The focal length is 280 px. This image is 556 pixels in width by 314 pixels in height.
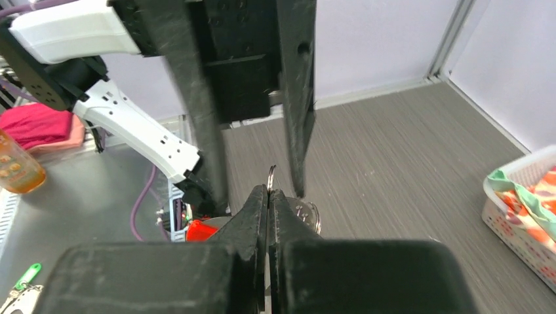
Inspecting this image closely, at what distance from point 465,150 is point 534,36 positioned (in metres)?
0.282

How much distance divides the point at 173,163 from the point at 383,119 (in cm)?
55.9

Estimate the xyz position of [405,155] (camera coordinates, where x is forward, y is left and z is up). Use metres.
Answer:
(0.684, -0.317, 0.013)

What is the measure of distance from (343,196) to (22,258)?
0.668m

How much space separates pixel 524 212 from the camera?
16.71 inches

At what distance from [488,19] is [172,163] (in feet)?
2.753

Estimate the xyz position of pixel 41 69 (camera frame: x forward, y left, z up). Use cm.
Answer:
(36.1, 30.0, 11.8)

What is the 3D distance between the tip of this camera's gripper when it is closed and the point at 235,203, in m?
0.486

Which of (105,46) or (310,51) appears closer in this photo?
(310,51)

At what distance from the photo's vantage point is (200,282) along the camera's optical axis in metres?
0.032

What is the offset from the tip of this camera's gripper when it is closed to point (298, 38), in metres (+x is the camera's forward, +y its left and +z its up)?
(0.001, -0.016, 0.083)

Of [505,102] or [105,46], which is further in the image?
[505,102]

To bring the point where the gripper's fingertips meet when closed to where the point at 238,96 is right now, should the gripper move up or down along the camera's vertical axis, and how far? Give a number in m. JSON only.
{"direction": "up", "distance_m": 0.063}

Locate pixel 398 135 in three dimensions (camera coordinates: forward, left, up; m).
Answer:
(0.724, -0.317, 0.064)

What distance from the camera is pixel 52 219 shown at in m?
0.614

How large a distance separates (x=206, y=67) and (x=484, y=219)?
62.3 cm

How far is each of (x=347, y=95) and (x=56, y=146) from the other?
2.641ft

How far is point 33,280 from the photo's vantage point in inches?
20.90

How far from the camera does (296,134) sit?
15.4 cm

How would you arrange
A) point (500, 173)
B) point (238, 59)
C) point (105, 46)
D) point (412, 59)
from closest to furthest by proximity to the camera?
point (238, 59) → point (105, 46) → point (500, 173) → point (412, 59)

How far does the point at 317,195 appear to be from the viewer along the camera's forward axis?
62.4 centimetres

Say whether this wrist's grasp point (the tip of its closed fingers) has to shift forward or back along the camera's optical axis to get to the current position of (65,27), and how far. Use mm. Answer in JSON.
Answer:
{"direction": "forward", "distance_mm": 157}

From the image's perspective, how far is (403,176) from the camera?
644 mm

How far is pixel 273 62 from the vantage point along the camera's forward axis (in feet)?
0.606

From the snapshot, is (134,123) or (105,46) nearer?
(105,46)

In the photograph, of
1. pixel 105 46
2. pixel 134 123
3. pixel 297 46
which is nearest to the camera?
pixel 297 46

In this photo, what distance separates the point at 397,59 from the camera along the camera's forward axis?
0.851 meters
